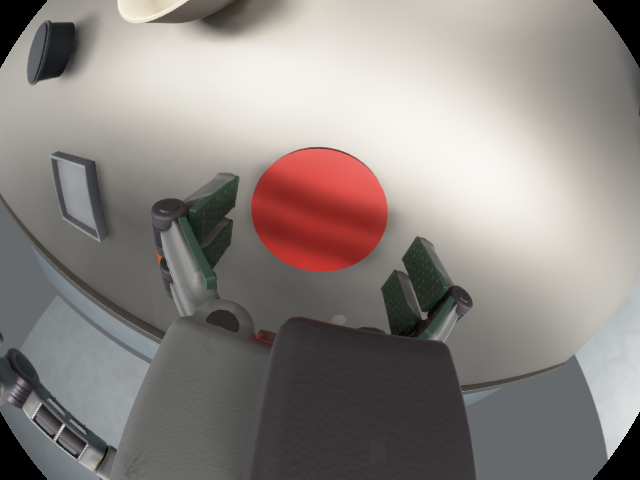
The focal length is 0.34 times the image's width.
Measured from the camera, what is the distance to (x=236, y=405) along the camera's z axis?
31mm

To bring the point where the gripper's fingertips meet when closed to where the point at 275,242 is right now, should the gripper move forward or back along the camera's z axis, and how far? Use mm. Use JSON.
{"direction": "forward", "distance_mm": 39}

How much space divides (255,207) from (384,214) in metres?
0.096

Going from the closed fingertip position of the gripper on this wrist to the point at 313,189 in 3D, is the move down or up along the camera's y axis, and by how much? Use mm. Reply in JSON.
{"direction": "up", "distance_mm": 35}

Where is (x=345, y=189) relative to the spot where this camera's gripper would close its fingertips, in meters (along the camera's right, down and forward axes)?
(0.018, -0.035, 0.011)

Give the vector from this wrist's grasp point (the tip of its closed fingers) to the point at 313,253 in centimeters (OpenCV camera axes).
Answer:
(-0.5, 1.1, 4.3)

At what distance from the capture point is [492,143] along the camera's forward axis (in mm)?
121

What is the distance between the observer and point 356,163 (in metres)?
0.136

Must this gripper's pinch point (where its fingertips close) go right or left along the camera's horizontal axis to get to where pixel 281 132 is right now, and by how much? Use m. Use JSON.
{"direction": "left", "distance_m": 0.026}

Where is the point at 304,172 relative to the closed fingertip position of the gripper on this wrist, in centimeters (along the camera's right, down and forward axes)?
(-1.0, -4.5, 0.6)

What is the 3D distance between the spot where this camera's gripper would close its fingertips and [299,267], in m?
0.061

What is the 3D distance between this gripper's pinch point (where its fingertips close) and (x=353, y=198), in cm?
4.0

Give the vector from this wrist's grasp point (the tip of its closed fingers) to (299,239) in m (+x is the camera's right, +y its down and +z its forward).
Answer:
(-0.016, 0.000, 0.036)

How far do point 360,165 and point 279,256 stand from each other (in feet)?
0.326

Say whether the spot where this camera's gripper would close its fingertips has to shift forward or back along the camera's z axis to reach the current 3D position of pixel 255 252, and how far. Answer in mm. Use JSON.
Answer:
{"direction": "forward", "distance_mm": 58}

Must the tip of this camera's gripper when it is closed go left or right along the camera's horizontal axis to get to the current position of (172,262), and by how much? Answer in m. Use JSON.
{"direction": "left", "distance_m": 0.048}

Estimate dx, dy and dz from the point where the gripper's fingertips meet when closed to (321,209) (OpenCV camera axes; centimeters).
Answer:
(0.1, -2.2, 2.1)

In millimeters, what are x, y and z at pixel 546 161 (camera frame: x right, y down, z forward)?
(213, -74, 116)

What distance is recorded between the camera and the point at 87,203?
16.6cm

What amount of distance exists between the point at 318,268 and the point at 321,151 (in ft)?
0.321
